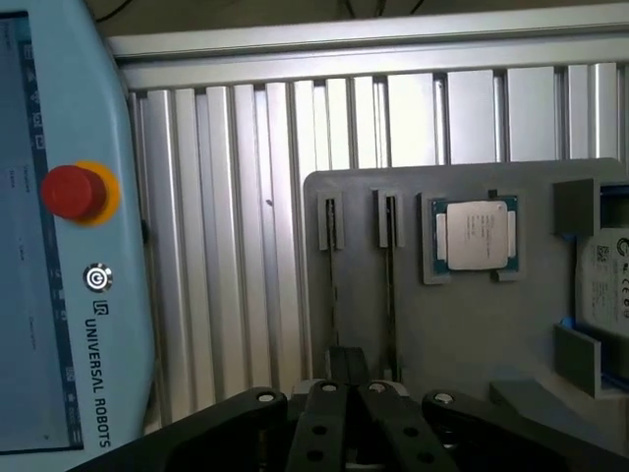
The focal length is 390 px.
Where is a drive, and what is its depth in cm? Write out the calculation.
Location: (604, 276)
Edges: (601, 229), (601, 328)
Size in the image = 328 - 229 = 99 px
Actual size ~ 5.8 cm
Depth = focal length * actual size / size in the image = 390 * 5.8 / 99 = 22.8 cm
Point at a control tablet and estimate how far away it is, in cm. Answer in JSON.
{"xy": [59, 316], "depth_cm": 23.1}
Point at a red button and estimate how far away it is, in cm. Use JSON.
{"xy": [71, 191], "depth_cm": 20.2}
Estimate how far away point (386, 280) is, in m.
0.253
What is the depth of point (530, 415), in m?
0.210
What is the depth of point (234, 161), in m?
0.261
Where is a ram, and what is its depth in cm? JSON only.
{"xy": [391, 295], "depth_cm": 25.3}
